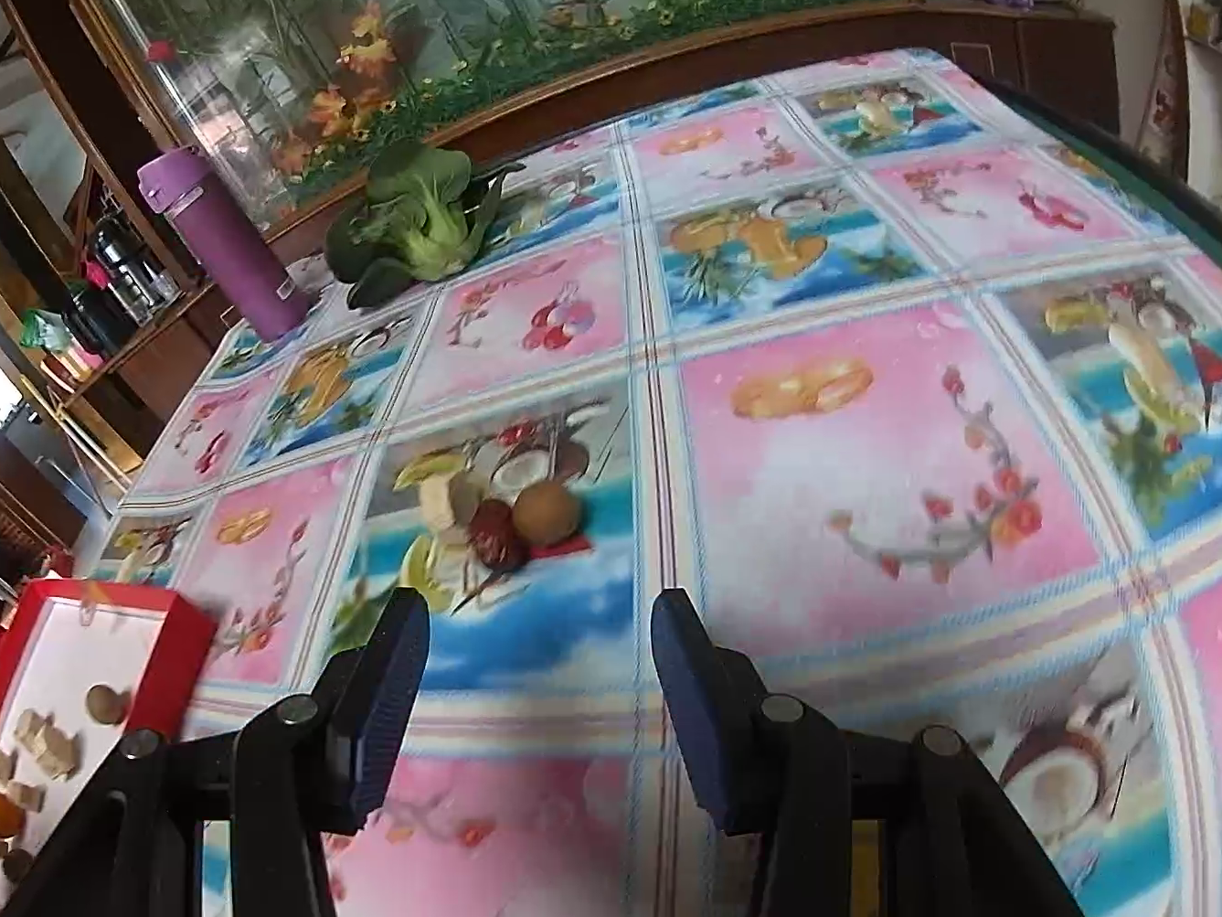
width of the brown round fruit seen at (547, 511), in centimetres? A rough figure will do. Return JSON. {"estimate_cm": 2}
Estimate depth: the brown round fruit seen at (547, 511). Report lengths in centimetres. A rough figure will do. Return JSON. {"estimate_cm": 18}
